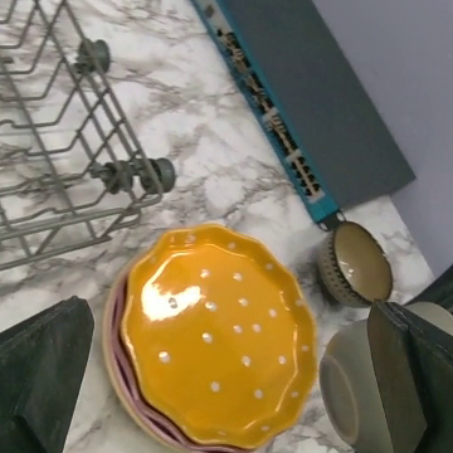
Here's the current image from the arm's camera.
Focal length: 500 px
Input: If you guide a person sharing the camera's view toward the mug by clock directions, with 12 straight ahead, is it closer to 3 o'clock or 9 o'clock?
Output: 3 o'clock
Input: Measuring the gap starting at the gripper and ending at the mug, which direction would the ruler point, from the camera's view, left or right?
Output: right
